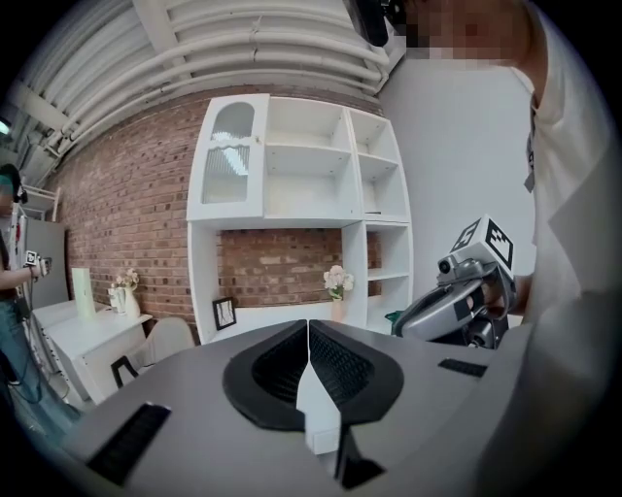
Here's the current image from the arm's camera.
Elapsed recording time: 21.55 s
Prompt: Can you tell me whether point (207, 228) or the cabinet door at pixel (228, 154) is closer to the camera?
Response: the cabinet door at pixel (228, 154)

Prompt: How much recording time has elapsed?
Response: The elapsed recording time is 21.55 s.

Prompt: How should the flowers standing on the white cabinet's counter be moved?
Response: Grip the vase gently around its body and keep it upright, so that it doesn't tip and the blooms aren't crushed.

Prompt: i need the depth for the flower vase at pixel (337, 288)
Response: 65.9 centimetres

Prompt: Which has the larger depth value, point (386, 213) or point (376, 222)?
Response: point (386, 213)

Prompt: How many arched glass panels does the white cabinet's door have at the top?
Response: There is one arched glass panel at the top of the door.

Prompt: how far is it the flower vase at pixel (337, 288) to point (207, 228)
Response: 66.4 centimetres

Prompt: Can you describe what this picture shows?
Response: A wide fisheye view over a gripper shows a white cabinet with shelves against a brick wall, with flowers, a white desk and chair, and people on either side.

